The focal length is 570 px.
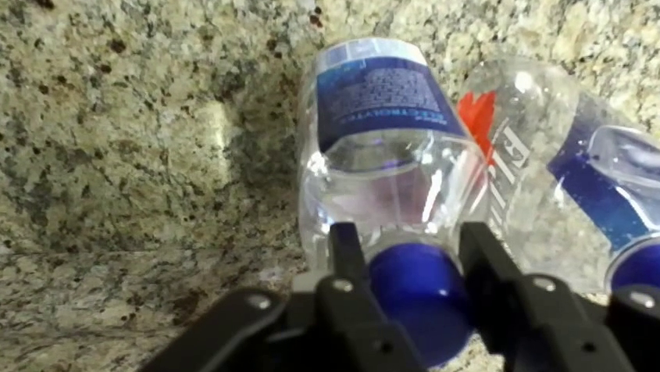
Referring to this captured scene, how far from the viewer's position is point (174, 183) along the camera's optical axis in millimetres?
344

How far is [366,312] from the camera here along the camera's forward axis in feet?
0.380

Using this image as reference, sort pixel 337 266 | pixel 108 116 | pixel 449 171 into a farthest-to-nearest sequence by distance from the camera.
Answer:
pixel 108 116
pixel 449 171
pixel 337 266

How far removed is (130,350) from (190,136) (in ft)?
0.410

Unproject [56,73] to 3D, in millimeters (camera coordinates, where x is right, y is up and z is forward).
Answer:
(-148, 61, 308)

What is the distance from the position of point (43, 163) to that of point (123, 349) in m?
0.130

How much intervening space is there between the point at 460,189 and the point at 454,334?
0.161 feet

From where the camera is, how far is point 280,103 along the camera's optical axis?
326 mm

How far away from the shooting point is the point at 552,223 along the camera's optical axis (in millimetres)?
222

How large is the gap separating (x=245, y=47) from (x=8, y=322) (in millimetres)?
197

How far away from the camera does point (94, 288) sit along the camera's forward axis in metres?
0.330

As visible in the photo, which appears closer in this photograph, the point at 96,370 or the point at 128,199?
the point at 96,370

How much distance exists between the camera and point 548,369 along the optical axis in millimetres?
99

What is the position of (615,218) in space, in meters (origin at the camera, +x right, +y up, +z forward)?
(0.100, -0.012, 0.205)

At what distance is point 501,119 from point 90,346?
0.223 metres

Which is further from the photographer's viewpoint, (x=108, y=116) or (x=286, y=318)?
(x=108, y=116)

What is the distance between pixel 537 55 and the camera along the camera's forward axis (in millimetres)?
326

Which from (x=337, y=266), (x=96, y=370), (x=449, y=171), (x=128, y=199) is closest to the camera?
(x=337, y=266)

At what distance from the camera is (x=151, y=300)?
0.322 meters

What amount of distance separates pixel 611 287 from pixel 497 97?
11.5cm

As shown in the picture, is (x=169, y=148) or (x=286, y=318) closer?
(x=286, y=318)

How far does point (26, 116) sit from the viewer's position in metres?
0.317

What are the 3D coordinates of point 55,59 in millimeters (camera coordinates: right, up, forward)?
(-147, 67, 304)
